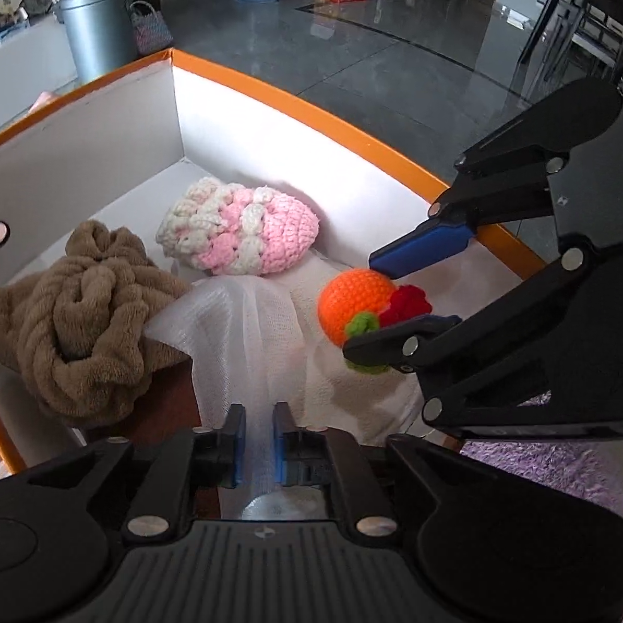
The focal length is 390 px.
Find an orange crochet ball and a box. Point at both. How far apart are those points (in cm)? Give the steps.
Orange crochet ball: pixel (356, 290), depth ≈ 16.9 cm
Box: pixel (118, 147), depth ≈ 26.3 cm
Offset in the image plane ≈ 19.3 cm
Depth offset = 26.3 − 16.9 = 9.4 cm
Total distance = √(offset in the image plane² + depth offset²) = √(19.3² + 9.4²) = 21.5 cm
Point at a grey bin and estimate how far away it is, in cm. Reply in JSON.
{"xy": [92, 12], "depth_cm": 89.3}
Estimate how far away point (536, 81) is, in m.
1.55
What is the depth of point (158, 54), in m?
0.23
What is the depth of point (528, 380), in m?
0.08
